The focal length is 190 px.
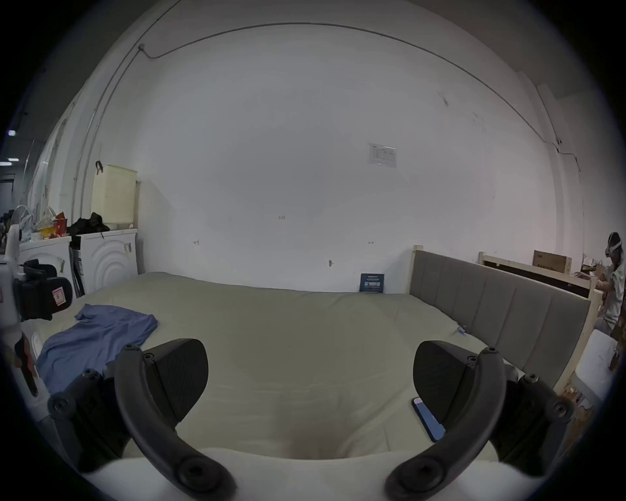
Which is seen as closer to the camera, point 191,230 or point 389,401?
point 389,401

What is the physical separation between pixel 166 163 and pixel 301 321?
1.567 m

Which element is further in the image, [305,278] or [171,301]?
[305,278]

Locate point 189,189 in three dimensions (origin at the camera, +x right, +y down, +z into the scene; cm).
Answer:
(-91.3, -45.4, 113.0)

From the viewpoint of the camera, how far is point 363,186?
1183mm

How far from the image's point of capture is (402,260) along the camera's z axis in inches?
49.44

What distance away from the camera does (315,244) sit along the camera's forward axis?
1220 mm

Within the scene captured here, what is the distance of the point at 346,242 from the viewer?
1.226 m

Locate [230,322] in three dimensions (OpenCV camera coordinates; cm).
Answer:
(-34.4, 29.7, 68.7)

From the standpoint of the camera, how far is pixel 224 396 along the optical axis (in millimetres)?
322

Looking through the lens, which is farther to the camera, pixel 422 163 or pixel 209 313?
pixel 422 163

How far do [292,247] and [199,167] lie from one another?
0.925 metres

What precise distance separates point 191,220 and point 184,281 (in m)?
0.442

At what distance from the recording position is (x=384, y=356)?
521 millimetres

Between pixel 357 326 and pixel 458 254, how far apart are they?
122.3 cm

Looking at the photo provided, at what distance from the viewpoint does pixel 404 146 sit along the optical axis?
1.152 metres

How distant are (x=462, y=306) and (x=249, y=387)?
890 millimetres

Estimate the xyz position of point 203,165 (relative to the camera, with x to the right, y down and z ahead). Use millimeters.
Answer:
(-804, -625, 1112)

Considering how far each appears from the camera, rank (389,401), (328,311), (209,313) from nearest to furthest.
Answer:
(389,401) < (209,313) < (328,311)

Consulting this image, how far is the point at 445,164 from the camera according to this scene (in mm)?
1175

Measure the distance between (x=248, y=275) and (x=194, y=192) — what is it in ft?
2.414

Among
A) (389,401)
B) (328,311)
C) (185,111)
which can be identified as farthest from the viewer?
(185,111)

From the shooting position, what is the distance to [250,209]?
46.21 inches
